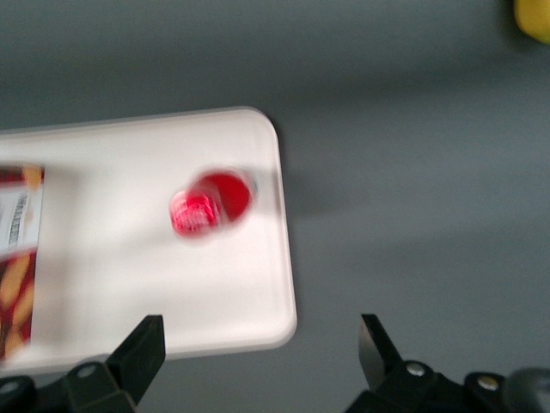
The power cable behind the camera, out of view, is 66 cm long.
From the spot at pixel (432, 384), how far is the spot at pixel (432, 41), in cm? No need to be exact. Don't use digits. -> Thirty-seven centimetres
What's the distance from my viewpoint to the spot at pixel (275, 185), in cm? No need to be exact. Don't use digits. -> Thirty-six centimetres
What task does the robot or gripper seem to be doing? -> It seems to be picking up items or placing them on a surface.
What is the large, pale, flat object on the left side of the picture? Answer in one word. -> Tray
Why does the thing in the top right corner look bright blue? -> It isn't blue; the thing in the top right corner is yellow.
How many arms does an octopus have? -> An octopus has eight arms.
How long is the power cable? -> The power cable is 66 cm long.
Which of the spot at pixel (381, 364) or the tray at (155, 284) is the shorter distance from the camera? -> The spot at pixel (381, 364)
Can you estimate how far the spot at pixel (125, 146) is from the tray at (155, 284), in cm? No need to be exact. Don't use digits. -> Sixteen centimetres
